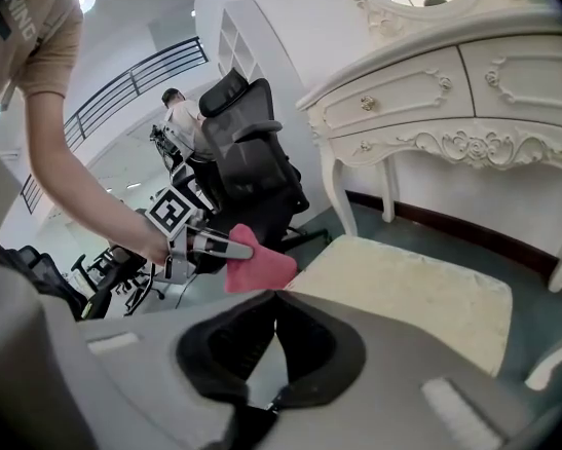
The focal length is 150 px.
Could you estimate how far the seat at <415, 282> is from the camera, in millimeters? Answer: About 180 millimeters.
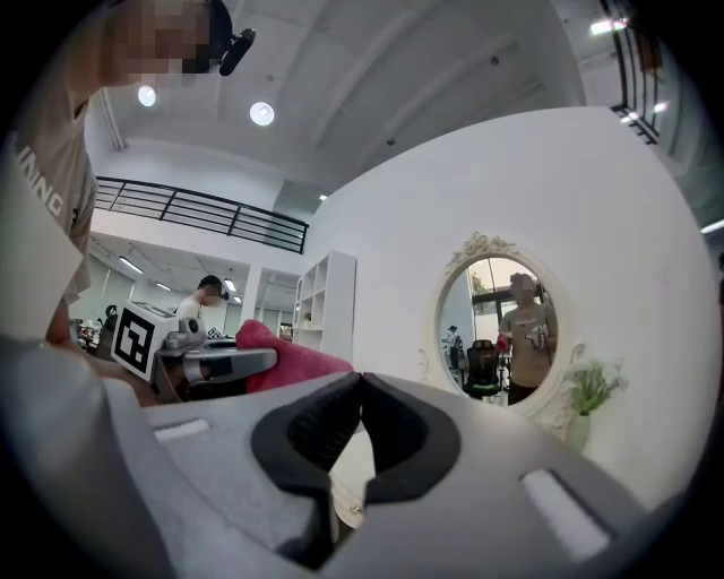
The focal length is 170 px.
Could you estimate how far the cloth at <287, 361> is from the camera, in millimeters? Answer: About 194 millimeters.
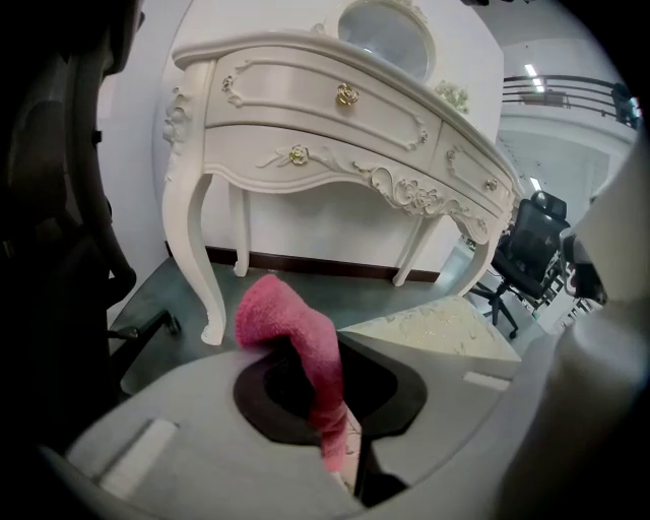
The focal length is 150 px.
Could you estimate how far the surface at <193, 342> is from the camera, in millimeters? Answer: About 415 millimeters.
